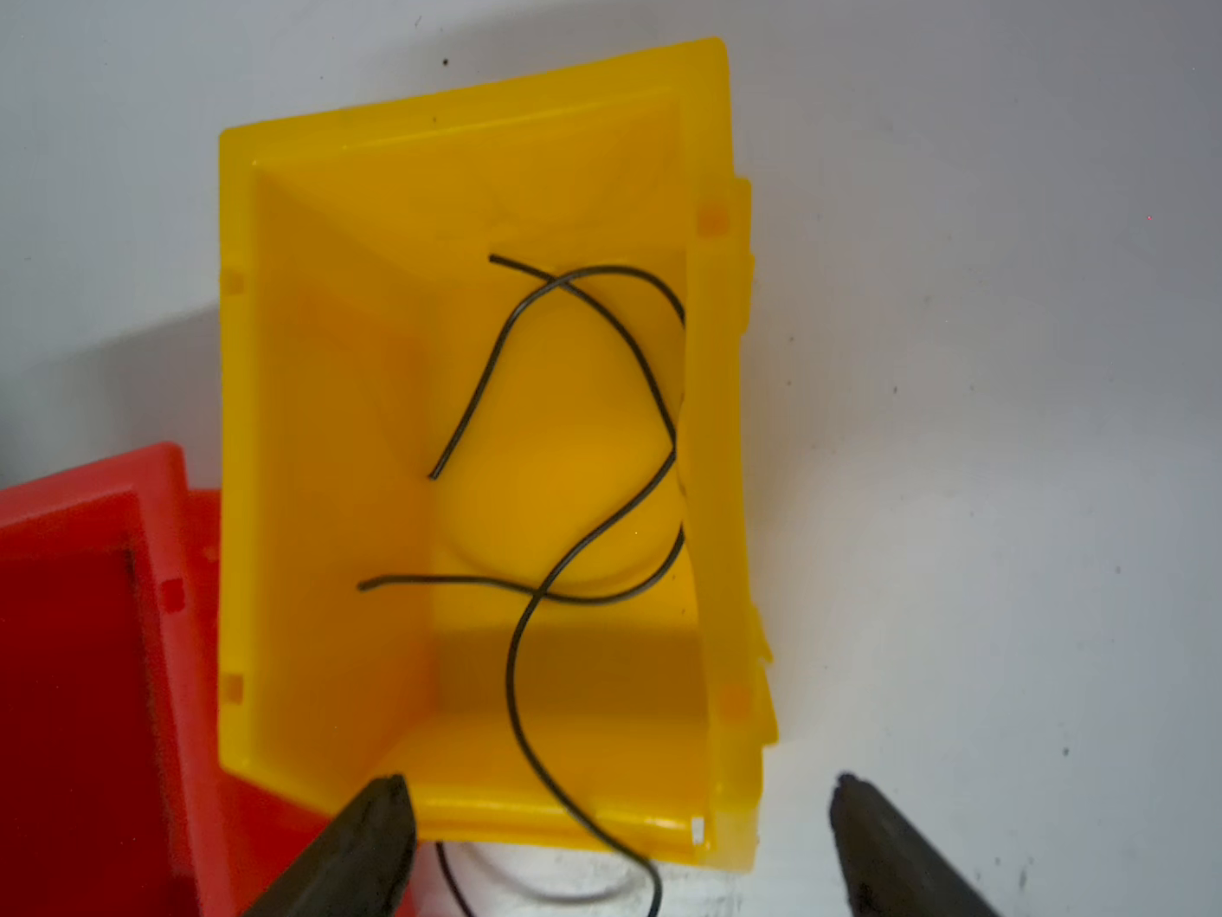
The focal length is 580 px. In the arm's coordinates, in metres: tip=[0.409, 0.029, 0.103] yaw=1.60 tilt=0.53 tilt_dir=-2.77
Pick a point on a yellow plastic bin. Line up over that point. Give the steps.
Yellow plastic bin: at (328, 415)
Spot straight below the gripper: (668, 657)
Error right in the picture ≈ -0.087 m
Error up in the picture ≈ 0.069 m
Picture right, in the arm's axes = (cos(yaw), sin(yaw)) = (cos(1.60), sin(1.60)) = (-0.029, 1.000)
Picture up, in the arm's axes = (-sin(yaw), cos(yaw)) = (-1.000, -0.029)
Move = error right × picture right + error up × picture up = -0.087 × (-0.029, 1.000) + 0.069 × (-1.000, -0.029) = (-0.066, -0.089) m
New position = tip + move = (0.409, 0.029) + (-0.066, -0.089) = (0.343, -0.060) m
Distance to move = √((-0.066)² + (-0.089)²) = 0.111 m
Lined up already (within 0.02 m)? 0.111 ≥ 0.02, so no
